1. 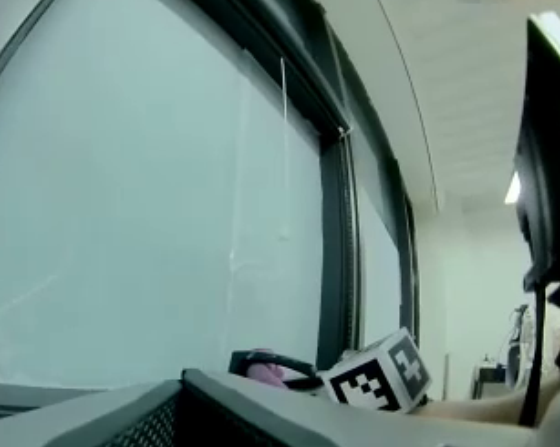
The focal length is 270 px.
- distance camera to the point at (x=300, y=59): 68.2 cm
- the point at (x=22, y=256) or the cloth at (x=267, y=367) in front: the point at (x=22, y=256)
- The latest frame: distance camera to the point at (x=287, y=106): 77.7 cm
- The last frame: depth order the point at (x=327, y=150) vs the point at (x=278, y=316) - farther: the point at (x=327, y=150)
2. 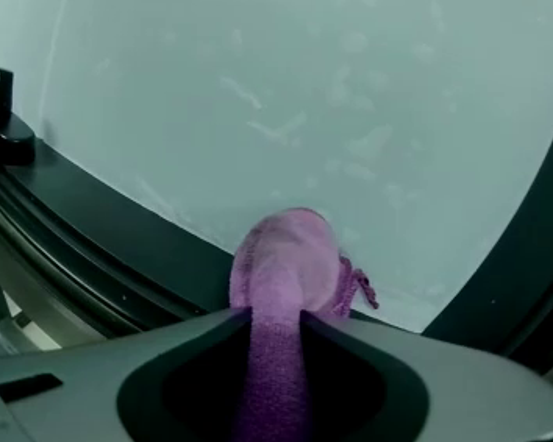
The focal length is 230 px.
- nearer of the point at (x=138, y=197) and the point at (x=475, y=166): the point at (x=475, y=166)
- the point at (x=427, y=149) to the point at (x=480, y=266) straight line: 9.9 cm
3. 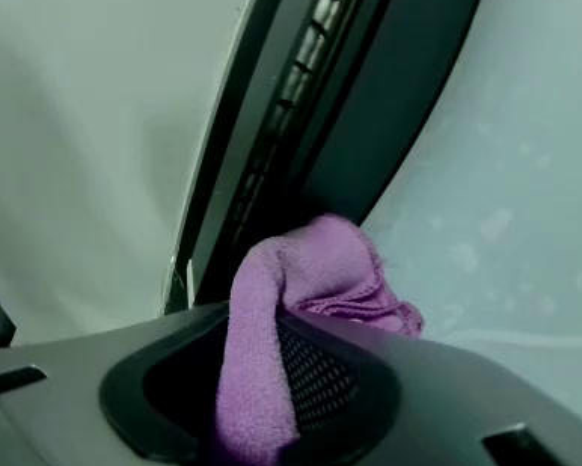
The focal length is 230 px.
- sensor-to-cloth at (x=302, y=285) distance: 10.9 cm
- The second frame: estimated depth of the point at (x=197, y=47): 11.5 cm
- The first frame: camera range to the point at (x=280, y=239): 59.8 cm
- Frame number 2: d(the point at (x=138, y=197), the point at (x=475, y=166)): 23.0 cm
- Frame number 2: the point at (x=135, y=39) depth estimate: 11.6 cm
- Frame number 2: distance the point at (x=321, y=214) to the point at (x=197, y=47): 12.7 cm
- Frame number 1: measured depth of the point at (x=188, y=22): 46.8 cm
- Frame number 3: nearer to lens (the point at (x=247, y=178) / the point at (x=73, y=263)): the point at (x=247, y=178)
